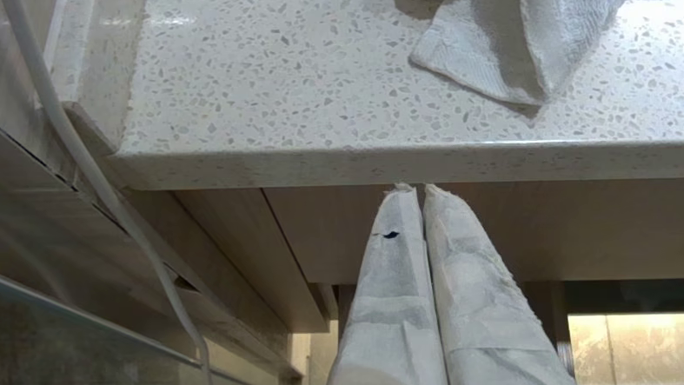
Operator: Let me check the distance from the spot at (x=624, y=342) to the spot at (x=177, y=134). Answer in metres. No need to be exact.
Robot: 0.72 m.
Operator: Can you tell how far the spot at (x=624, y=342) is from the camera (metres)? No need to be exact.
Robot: 0.74 m.
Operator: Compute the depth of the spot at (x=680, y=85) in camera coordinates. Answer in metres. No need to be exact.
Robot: 0.25 m.
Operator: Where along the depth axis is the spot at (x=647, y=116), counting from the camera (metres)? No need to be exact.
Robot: 0.24 m.
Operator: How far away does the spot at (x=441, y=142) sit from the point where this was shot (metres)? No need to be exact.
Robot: 0.24 m.
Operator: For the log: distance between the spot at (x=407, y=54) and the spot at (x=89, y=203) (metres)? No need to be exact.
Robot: 0.16 m.
